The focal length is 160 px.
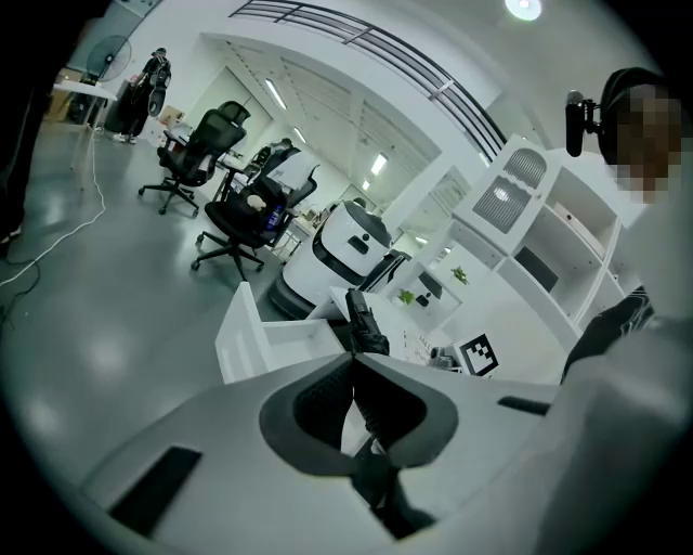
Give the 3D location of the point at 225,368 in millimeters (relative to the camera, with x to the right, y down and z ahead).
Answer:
(-256, 195, 266)

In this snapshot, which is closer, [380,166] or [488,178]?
[488,178]

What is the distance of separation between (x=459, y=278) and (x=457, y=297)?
0.097 m

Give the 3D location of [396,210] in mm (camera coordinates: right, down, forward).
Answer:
(578, -766, 1834)

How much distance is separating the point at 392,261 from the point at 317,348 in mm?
1299

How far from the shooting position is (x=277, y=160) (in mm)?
1221

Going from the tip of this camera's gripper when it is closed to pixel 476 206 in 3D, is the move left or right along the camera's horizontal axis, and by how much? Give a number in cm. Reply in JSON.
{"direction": "right", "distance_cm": 54.3}

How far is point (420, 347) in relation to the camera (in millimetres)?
484

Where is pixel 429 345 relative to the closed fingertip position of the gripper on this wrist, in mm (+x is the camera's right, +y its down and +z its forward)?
(295, 211, 438)

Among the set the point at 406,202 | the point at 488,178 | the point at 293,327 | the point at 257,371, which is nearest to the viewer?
the point at 257,371

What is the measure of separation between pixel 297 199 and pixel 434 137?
5.977 feet

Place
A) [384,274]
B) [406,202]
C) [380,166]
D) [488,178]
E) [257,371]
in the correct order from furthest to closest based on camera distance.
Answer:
[380,166] > [406,202] > [384,274] > [488,178] > [257,371]

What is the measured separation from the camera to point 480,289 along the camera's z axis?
56.6 centimetres

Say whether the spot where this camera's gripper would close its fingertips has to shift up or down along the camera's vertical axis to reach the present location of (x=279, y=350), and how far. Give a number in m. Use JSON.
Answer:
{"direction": "down", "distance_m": 0.157}

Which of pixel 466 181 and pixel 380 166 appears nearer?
pixel 466 181

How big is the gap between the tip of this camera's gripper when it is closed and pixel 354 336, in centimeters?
15.4

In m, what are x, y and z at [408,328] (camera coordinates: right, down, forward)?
(0.240, 0.216, 0.611)

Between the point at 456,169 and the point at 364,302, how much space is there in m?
2.364

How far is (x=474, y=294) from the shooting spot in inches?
22.25

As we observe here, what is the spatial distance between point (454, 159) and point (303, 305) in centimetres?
238.9

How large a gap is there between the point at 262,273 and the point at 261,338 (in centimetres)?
143.7

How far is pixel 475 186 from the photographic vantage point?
0.569 m

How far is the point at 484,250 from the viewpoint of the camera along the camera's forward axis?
23.37 inches

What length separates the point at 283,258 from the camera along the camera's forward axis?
6.521 ft

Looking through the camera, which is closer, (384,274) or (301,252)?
(301,252)

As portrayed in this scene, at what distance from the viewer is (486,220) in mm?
537

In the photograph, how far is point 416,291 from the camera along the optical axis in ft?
4.476
